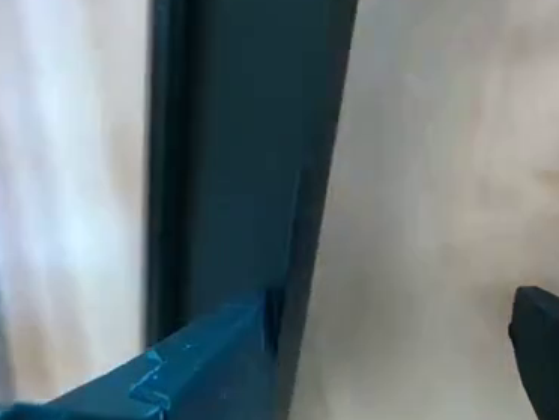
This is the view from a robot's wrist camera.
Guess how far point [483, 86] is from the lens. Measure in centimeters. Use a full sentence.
Point [483, 86] is at a depth of 10.6 centimetres.
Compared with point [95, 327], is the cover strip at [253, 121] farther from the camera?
Nope
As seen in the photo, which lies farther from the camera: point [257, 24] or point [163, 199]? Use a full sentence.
Given point [257, 24] and point [163, 199], the farther one from the lens is point [163, 199].
